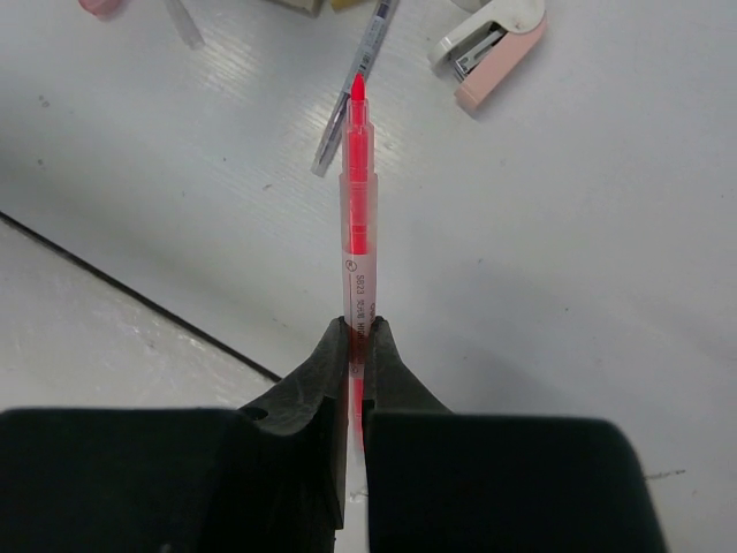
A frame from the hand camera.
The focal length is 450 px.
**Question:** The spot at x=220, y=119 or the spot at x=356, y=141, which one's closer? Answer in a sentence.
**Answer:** Comparing the spot at x=356, y=141 with the spot at x=220, y=119, the nearer to the camera is the spot at x=356, y=141.

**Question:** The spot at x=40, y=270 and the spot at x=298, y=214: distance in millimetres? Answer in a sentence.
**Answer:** The estimated distance from the spot at x=298, y=214 to the spot at x=40, y=270 is 188 millimeters.

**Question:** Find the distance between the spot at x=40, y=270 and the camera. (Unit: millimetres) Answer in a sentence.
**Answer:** Looking through the camera, the spot at x=40, y=270 is about 311 millimeters away.

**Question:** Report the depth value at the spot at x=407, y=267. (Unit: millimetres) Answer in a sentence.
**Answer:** The scene depth at the spot at x=407, y=267 is 293 millimeters.

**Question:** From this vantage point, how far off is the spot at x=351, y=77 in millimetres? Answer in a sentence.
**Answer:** Measured from the camera, the spot at x=351, y=77 is 277 millimeters away.

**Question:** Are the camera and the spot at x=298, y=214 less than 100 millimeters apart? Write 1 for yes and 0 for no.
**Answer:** 0

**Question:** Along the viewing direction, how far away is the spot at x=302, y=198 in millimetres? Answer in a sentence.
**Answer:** The distance from the camera to the spot at x=302, y=198 is 293 millimeters.

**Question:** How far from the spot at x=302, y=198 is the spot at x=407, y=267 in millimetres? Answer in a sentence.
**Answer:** The vector from the spot at x=407, y=267 to the spot at x=302, y=198 has a length of 81 millimeters.

